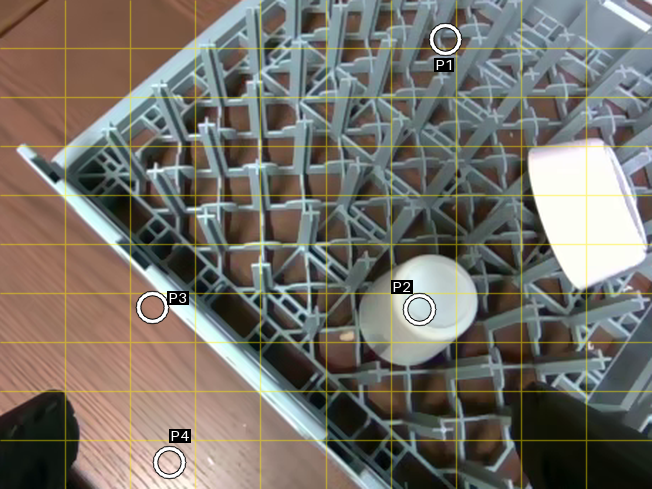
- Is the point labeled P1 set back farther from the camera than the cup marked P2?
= Yes
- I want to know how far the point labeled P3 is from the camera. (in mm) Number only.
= 391
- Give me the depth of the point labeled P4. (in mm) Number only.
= 354
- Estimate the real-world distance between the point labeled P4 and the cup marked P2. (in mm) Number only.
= 232
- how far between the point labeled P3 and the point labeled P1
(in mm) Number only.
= 400
